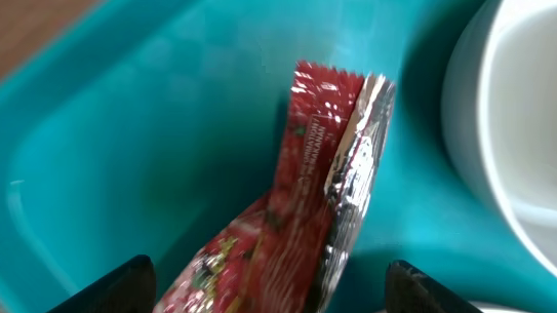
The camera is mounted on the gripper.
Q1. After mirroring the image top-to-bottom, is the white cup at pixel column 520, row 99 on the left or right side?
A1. right

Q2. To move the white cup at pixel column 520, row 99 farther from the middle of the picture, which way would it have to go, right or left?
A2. right

